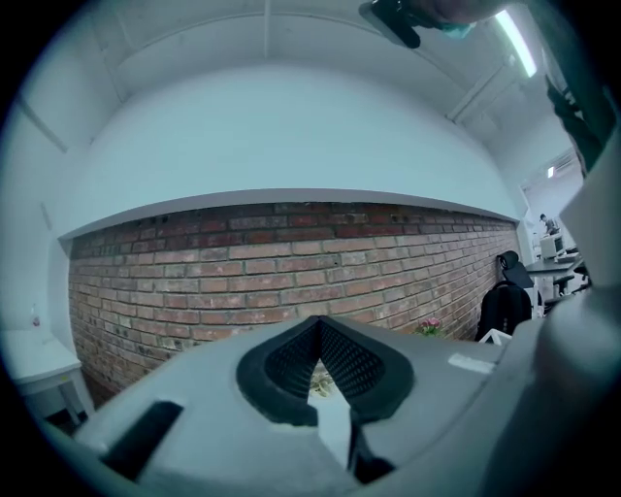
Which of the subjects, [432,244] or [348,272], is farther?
[432,244]

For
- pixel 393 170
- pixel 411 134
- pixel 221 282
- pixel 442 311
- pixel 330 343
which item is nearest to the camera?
pixel 330 343

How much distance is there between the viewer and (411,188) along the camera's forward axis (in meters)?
0.546

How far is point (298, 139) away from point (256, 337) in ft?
2.106

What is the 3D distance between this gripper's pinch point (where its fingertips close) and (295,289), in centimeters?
42.5

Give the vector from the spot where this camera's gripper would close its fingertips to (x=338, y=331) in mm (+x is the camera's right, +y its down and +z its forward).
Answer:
(7, -2, -28)

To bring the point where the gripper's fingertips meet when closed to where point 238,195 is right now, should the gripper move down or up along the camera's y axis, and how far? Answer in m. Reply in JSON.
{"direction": "up", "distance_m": 0.226}

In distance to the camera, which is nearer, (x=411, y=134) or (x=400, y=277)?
(x=400, y=277)

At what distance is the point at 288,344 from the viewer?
70 mm

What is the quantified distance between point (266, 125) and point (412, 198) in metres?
0.711

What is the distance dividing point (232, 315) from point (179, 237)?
38.8 centimetres

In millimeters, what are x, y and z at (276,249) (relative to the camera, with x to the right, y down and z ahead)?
(-139, 11, 538)

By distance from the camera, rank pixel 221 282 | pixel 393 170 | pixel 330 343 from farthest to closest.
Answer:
pixel 393 170
pixel 221 282
pixel 330 343

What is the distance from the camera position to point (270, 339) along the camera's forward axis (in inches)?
2.80

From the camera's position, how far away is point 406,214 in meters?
0.689

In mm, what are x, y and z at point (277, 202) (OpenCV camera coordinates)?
(-149, -184, 579)

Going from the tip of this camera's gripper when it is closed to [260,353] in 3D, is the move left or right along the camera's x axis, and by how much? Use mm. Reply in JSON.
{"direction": "left", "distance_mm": 32}

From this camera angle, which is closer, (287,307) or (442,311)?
(287,307)

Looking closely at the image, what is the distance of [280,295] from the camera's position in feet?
1.649

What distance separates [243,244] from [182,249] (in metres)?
0.263

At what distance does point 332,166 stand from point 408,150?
50.8 cm

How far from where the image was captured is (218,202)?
464mm

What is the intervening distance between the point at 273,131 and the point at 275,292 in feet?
2.080

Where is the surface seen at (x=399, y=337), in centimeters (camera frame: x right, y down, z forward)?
(4.7, 5.0, 6.6)

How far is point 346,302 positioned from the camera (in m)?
0.535

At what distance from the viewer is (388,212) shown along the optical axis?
66.8 cm

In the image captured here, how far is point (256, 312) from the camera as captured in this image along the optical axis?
0.474 m
